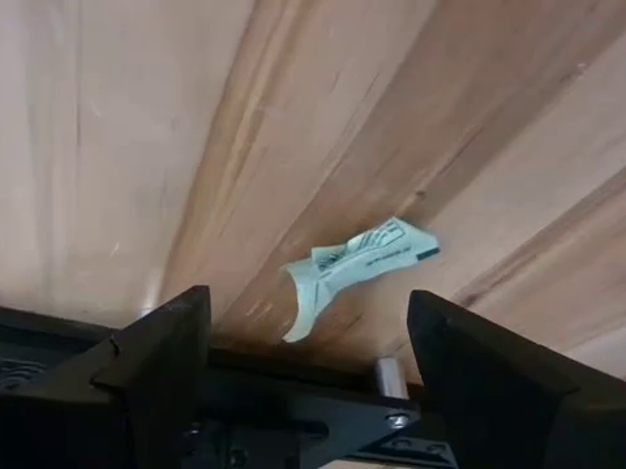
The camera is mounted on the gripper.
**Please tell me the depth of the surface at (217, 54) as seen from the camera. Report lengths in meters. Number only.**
0.081

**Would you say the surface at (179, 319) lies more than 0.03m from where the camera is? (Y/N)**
Y

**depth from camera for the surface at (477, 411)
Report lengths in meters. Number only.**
0.080

